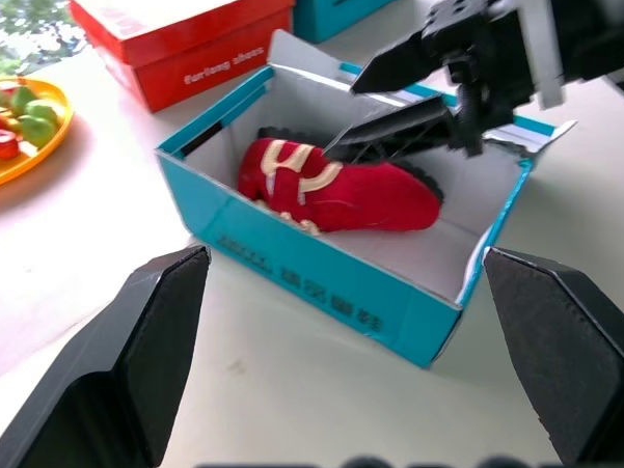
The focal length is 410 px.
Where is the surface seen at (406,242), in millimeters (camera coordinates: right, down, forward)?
(71, 6, 310)

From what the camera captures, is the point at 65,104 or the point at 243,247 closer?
the point at 243,247

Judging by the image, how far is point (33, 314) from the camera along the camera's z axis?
0.992 feet

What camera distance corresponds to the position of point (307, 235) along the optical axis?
223mm

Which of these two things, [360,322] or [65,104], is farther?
[65,104]

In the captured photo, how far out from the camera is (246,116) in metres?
0.328

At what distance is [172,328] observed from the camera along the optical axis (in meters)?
0.077

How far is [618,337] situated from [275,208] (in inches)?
10.49

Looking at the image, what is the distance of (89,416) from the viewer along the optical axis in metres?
0.059

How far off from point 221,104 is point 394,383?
0.225 m

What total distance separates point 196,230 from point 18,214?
18.8cm

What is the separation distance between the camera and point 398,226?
307 mm

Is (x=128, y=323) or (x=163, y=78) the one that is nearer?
(x=128, y=323)

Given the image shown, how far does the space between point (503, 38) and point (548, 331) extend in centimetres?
16.4

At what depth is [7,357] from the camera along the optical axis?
28.1 centimetres

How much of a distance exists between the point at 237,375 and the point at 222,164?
0.525 ft

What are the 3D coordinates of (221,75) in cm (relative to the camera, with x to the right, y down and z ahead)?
(-10.4, -18.3, 47.5)

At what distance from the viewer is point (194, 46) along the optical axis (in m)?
0.431

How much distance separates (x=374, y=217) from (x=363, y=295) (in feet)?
0.277

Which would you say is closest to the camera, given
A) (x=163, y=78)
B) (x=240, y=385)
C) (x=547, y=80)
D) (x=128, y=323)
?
(x=128, y=323)

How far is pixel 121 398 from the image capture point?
0.198 feet

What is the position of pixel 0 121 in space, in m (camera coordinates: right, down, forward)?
(-0.312, -0.113, 0.409)

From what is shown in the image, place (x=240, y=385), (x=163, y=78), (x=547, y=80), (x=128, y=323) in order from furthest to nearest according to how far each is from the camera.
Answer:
(x=163, y=78)
(x=240, y=385)
(x=547, y=80)
(x=128, y=323)
